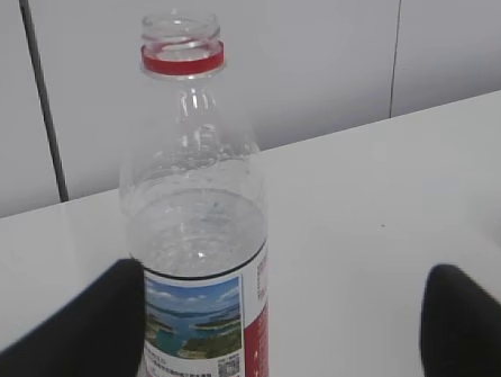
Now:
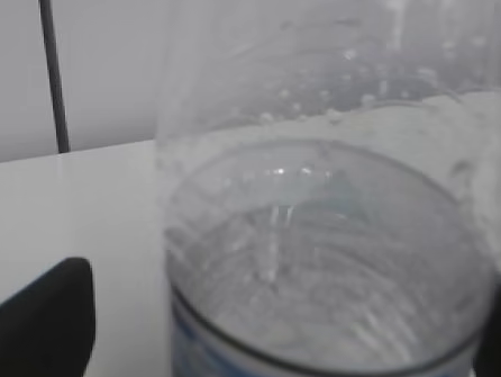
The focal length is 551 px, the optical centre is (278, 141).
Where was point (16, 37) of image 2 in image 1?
[24, 124]
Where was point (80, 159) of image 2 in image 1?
[75, 204]
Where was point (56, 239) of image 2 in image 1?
[66, 262]
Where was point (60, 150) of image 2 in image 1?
[61, 199]
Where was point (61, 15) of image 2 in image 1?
[54, 104]
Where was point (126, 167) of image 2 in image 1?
[110, 206]
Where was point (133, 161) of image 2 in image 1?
[115, 202]
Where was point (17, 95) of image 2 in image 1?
[27, 163]
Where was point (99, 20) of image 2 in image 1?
[82, 104]
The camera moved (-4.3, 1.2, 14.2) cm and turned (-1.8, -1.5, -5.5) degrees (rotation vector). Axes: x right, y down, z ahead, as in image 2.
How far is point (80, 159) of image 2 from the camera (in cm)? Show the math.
Same point in image 1: (75, 204)
Lens distortion: small
Corrected for the turn = (75, 204) rotated by (1.8, 1.5, 5.5) degrees = (88, 167)
Disparity in x = 88 - 80 = 8 px, too small to triangulate
Depth ~ 36.5 cm
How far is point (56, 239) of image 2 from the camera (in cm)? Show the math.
Same point in image 1: (66, 262)
Lens distortion: small
Corrected for the turn = (66, 262) rotated by (1.8, 1.5, 5.5) degrees = (74, 223)
Disparity in x = 74 - 56 = 18 px
Pixels from centre = 74 - 278 = -204 px
Depth = (focal length * move right - pixels from centre * move ahead) / disparity = (551 * (-4.3) - (-204) * 14.2) / 18 = (-2369.3 - (-2896.8)) / 18 = 527.5 / 18 = 29.3 cm
